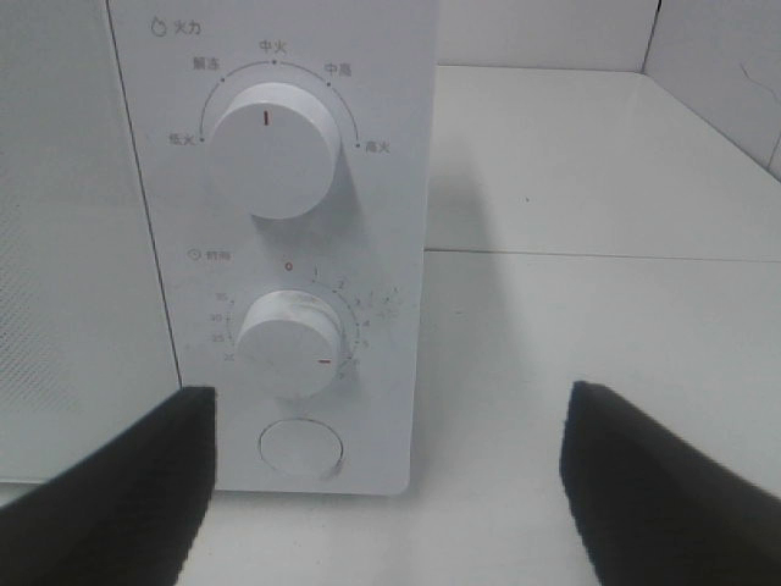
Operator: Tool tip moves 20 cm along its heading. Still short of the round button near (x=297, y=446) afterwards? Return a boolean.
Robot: False
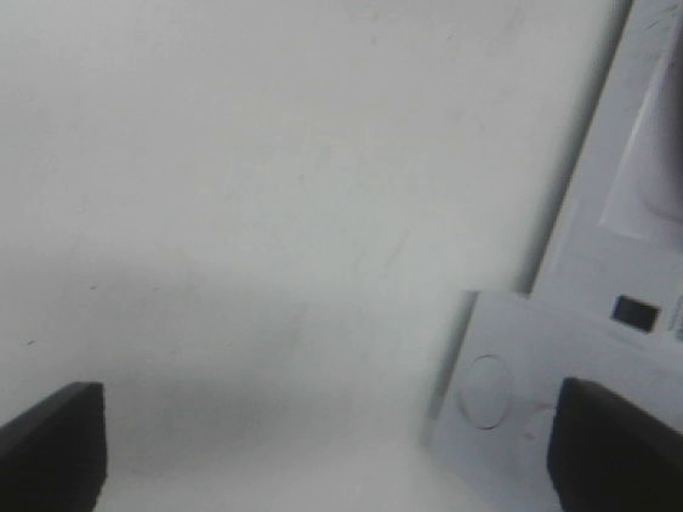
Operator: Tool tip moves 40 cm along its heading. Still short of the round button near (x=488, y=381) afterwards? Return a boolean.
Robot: False
